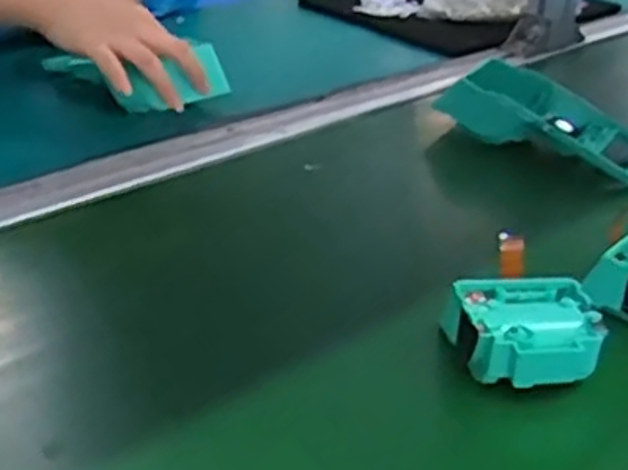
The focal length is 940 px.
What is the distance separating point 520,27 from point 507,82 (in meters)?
0.24

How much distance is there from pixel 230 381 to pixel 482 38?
48.6 centimetres

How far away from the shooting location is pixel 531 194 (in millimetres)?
822

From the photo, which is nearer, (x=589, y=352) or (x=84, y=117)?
(x=589, y=352)

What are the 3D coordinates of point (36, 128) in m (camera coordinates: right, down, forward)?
(-0.240, -0.093, 0.807)

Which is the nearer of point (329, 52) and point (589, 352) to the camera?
point (589, 352)

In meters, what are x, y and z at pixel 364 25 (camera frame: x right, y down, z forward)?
(0.061, -0.251, 1.109)

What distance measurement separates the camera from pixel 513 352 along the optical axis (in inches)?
19.69

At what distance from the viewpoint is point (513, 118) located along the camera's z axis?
0.81 m

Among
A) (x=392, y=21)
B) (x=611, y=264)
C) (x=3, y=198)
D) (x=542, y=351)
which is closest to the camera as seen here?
(x=542, y=351)

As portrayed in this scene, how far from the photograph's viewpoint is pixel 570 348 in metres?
0.50

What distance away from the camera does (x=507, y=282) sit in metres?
0.54

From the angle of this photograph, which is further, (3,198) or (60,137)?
(60,137)

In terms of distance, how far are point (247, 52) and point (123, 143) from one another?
0.980ft

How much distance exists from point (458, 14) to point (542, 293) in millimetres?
636

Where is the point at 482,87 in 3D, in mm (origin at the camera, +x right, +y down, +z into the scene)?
(151, -133, 831)

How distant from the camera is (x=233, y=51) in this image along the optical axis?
3.402 ft

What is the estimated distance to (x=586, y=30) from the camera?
117.7 cm

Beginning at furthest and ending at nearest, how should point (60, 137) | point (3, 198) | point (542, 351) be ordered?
point (60, 137), point (3, 198), point (542, 351)

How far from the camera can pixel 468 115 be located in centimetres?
84.7

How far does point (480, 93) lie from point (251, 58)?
0.31 metres

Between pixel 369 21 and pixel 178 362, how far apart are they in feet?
1.70

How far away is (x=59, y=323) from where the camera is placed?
819 millimetres
